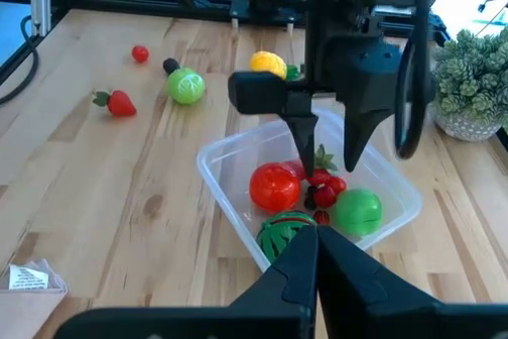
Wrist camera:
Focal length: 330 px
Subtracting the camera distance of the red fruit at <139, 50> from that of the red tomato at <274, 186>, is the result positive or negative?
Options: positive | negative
negative

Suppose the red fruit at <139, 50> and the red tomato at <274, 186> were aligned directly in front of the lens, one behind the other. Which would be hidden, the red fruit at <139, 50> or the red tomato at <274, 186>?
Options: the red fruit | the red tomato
the red fruit

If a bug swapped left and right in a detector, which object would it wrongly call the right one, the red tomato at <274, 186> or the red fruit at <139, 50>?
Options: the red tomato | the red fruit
the red fruit

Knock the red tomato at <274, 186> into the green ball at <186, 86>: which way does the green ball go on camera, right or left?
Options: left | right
left

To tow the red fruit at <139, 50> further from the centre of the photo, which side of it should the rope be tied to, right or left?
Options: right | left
left

